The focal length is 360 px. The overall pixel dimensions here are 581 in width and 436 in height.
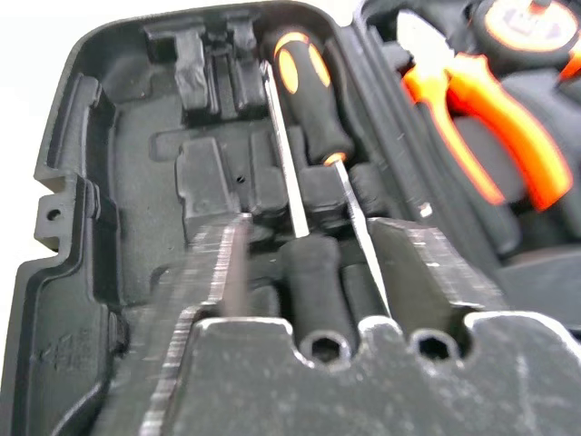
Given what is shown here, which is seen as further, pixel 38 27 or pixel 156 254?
pixel 38 27

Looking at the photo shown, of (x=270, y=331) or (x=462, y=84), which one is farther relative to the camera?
(x=462, y=84)

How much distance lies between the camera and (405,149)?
0.150 metres

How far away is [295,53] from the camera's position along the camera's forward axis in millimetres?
180

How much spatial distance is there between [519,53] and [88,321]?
8.97 inches

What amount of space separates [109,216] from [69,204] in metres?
0.018

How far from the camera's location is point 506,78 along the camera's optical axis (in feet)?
0.579

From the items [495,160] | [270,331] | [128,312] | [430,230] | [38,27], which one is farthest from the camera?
[38,27]

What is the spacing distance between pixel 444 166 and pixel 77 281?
144 millimetres

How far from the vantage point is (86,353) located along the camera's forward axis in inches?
4.40

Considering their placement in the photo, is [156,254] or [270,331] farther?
[156,254]

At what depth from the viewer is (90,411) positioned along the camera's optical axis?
0.107 metres

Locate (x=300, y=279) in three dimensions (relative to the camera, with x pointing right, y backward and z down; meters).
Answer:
(0.004, -0.115, 0.019)

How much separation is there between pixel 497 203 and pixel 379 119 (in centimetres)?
5.9

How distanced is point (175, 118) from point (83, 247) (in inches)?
3.28

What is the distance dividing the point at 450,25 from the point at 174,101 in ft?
0.517

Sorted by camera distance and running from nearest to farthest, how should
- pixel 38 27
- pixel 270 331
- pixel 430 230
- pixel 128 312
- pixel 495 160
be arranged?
pixel 270 331 < pixel 430 230 < pixel 128 312 < pixel 495 160 < pixel 38 27

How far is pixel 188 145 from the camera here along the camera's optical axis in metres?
0.153

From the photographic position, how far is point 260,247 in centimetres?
14.3

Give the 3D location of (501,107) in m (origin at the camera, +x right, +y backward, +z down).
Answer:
(0.097, -0.163, -0.051)

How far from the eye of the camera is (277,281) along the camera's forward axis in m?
0.114

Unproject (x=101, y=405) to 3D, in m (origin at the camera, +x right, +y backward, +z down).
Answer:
(-0.057, -0.109, 0.057)

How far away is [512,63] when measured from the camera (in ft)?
0.602
